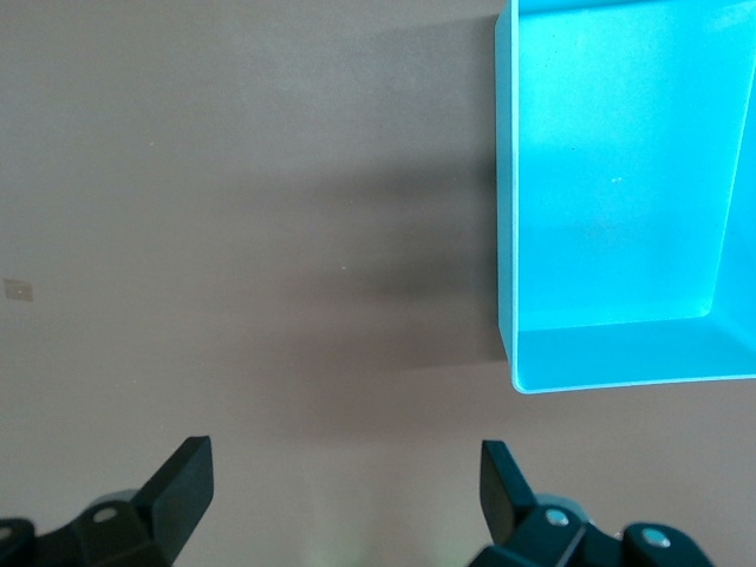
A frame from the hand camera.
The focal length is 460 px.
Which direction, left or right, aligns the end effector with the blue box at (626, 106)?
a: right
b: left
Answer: a: right
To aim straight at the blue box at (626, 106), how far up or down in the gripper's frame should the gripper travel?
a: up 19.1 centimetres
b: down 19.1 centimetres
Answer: a: up 19.1 centimetres
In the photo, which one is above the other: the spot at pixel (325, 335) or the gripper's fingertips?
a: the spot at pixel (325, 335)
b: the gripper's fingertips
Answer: a: the spot at pixel (325, 335)
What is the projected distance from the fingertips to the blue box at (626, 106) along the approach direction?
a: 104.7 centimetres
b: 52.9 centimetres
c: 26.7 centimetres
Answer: c: 26.7 centimetres
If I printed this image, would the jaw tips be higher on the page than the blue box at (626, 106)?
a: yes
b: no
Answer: b: no
